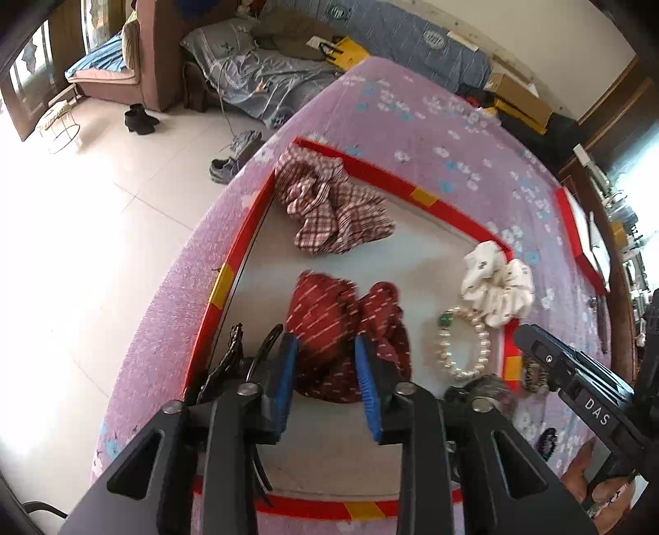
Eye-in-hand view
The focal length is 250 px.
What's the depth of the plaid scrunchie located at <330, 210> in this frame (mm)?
166 mm
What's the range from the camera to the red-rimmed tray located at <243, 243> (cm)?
16 cm
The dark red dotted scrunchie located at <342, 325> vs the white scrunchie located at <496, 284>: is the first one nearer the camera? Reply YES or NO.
YES
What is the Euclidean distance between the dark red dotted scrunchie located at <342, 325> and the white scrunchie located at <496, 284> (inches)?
7 in
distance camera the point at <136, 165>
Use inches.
39 in
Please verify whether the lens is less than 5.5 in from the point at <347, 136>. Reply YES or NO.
NO
